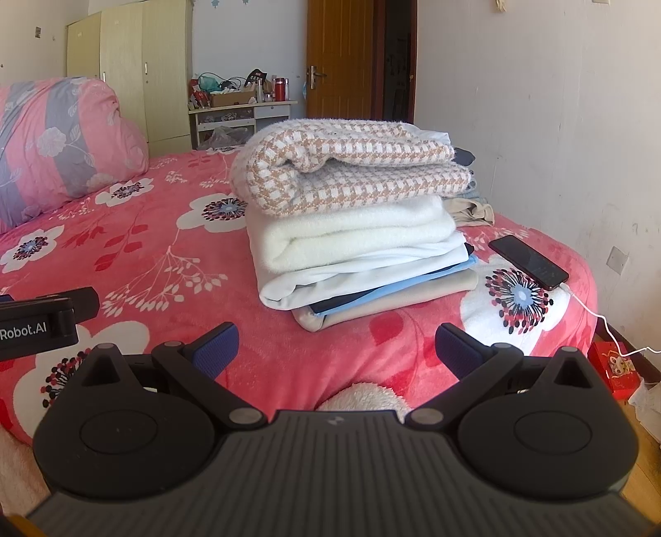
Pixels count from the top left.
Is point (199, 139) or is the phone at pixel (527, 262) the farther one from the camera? Farther: point (199, 139)
